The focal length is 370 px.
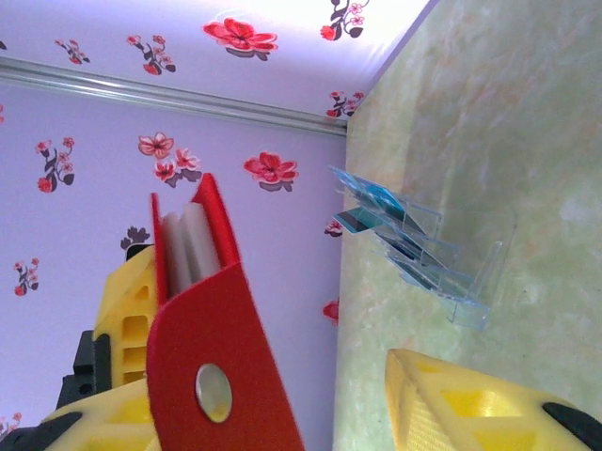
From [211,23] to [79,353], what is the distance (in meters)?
0.539

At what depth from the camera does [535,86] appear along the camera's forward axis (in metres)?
0.289

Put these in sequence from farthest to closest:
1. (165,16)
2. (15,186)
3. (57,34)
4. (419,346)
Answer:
(15,186) → (57,34) → (165,16) → (419,346)

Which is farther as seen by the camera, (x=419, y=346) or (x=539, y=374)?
(x=419, y=346)

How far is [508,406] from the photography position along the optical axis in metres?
0.064

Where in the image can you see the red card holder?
[221,375]

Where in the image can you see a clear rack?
(471, 283)

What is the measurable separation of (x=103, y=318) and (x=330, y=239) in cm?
67.5

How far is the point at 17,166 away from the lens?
680 mm

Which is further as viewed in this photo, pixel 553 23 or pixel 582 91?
pixel 553 23

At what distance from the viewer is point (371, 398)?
0.512 m

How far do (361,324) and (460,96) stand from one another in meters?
0.356

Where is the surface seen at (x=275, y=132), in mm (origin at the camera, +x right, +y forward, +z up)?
(-63, 810, 208)

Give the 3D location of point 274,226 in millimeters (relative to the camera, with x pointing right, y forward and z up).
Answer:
(-62, 777, -2)

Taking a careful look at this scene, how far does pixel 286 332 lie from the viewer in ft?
2.436

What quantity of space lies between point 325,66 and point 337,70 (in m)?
0.023

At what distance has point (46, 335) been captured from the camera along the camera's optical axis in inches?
25.47

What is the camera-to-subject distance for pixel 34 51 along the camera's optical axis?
66.5 cm

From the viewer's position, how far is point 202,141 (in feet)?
2.532
